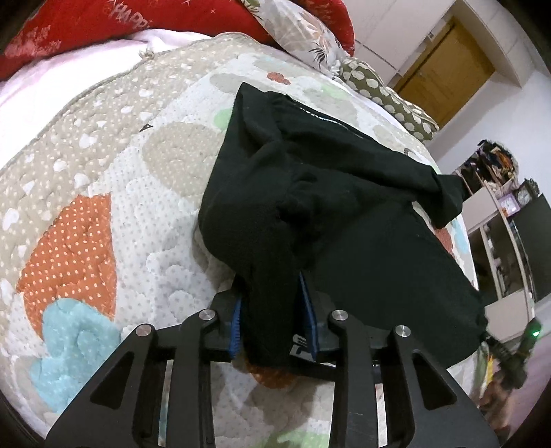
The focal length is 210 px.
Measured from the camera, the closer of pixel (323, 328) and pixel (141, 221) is pixel (323, 328).
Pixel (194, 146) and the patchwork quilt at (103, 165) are 0.08 m apart.
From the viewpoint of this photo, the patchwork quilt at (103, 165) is 0.12 m away.
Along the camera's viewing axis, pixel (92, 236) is 0.09 m out.
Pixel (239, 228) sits 0.11 m from the camera.
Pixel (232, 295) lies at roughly 0.10 m from the camera.
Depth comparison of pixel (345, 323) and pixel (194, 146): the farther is pixel (194, 146).
